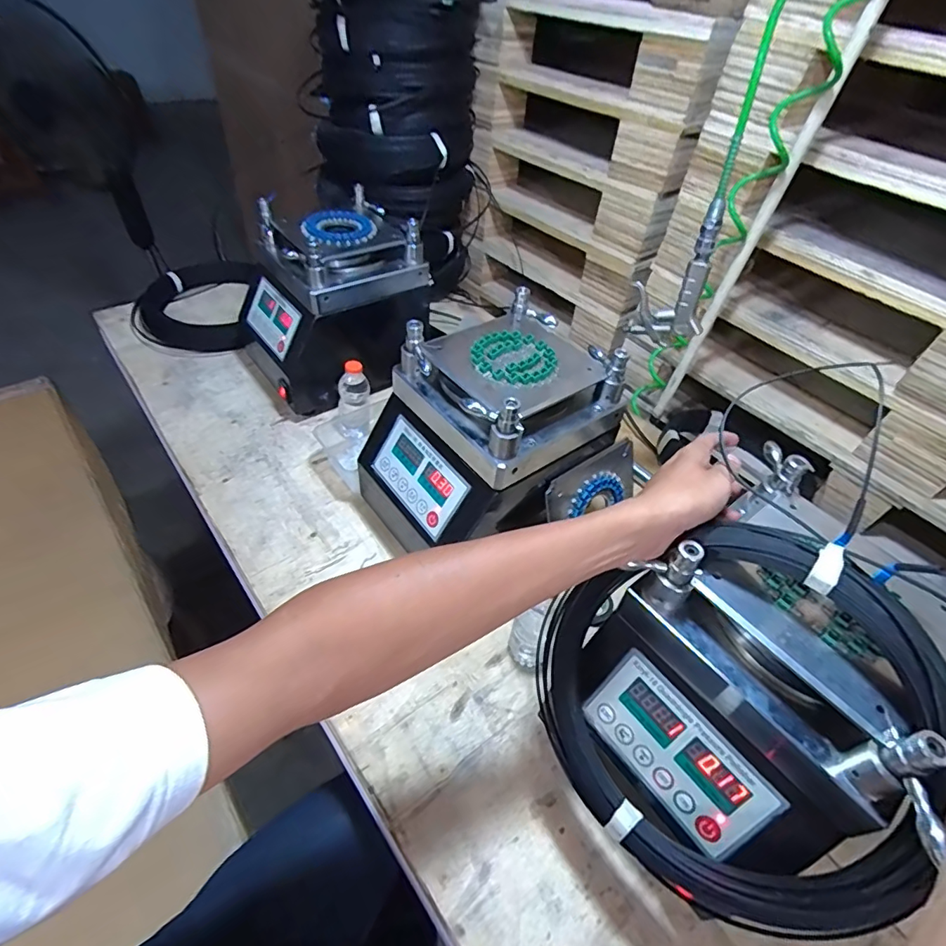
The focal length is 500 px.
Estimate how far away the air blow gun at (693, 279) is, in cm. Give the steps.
Opposite edges: (715, 196), (683, 342)
Real size ≈ 18.2 cm
Apparent size = √((715 − 683)² + (342 − 196)²) = 149 px
Distance = focal length × real size ÷ apparent size = 500 × 18.2 ÷ 149 = 61.1 cm
